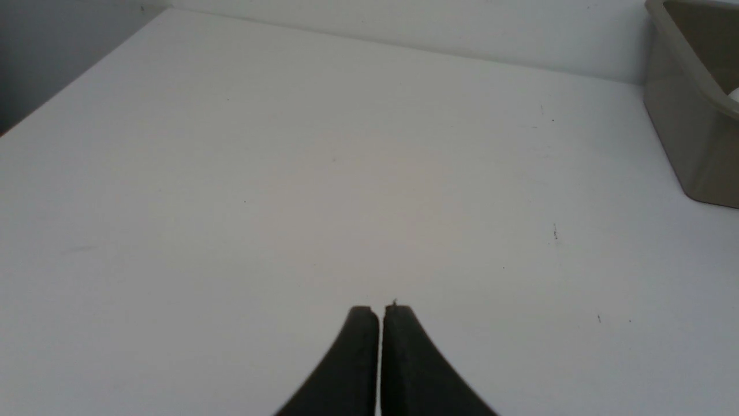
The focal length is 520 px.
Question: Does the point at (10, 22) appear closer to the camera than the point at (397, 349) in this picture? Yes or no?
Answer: no

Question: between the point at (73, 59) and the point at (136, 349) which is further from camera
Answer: point at (73, 59)

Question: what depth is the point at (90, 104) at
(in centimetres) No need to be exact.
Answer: 41

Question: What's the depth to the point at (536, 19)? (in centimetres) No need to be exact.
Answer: 52

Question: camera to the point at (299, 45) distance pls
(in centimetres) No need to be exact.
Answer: 53

